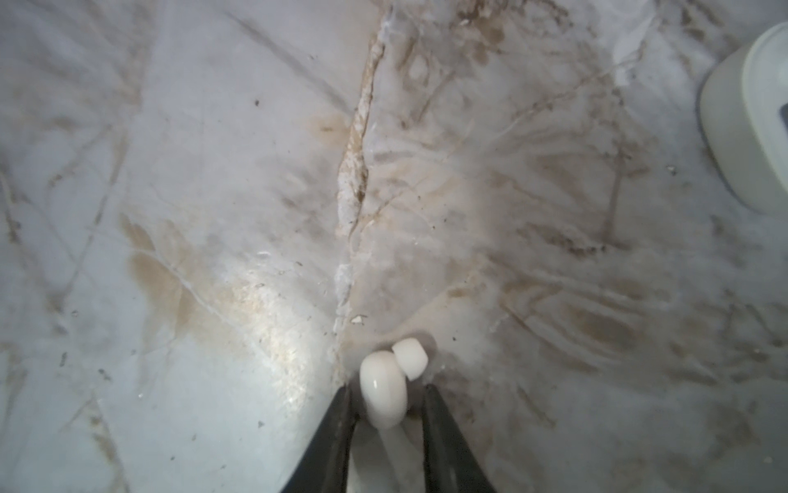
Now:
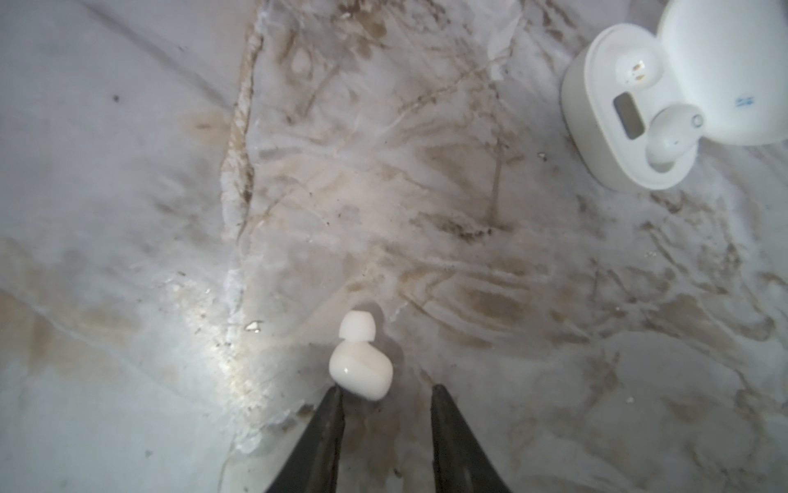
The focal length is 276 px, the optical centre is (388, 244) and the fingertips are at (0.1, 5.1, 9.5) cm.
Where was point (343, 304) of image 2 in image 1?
[443, 309]
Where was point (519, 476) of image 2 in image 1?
out of view
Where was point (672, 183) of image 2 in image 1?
out of view
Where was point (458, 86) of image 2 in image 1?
[577, 92]
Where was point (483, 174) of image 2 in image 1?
[600, 187]
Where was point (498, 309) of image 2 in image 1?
[608, 333]
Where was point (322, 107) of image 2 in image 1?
[435, 112]
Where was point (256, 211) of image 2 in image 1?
[368, 211]
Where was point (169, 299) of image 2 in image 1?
[287, 286]
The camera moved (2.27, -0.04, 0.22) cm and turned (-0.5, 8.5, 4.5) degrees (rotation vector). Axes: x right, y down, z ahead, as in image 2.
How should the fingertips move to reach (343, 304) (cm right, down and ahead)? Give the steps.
Same point in image 1: (443, 309)
Lens distortion: small
Corrected for the turn = (443, 309) rotated by (0.5, -8.5, -4.5) degrees = (406, 302)
Shift in x = 406 - 343 = 63 px
Pixels from centre = 406 - 388 = 18 px
Depth = (focal length × move right - pixels from centre × move ahead) / shift = (276 × 2.27 - 18 × 0.22) / 63 = (626.52 - 3.96) / 63 = 622.56 / 63 = 9.9 cm
Right of the camera ≈ -1.6 cm
Down from the camera ≈ 2.0 cm
Offset = (right, down, depth) - fingertips = (-1.6, 2.0, 9.9) - (0.1, 5.1, 9.5) = (-1.7, -3.1, 0.4) cm
Between the fingers? no
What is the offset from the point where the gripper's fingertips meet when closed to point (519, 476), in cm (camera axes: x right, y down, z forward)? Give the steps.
Same point in image 1: out of view, so can't triangulate
Depth ≈ 10.7 cm
Right of the camera ≈ 5.1 cm
Down from the camera ≈ 8.4 cm
Offset = (right, down, depth) - fingertips = (5.1, 8.4, 10.7) - (0.1, 5.1, 9.5) = (5.0, 3.3, 1.2) cm
Between the fingers? no
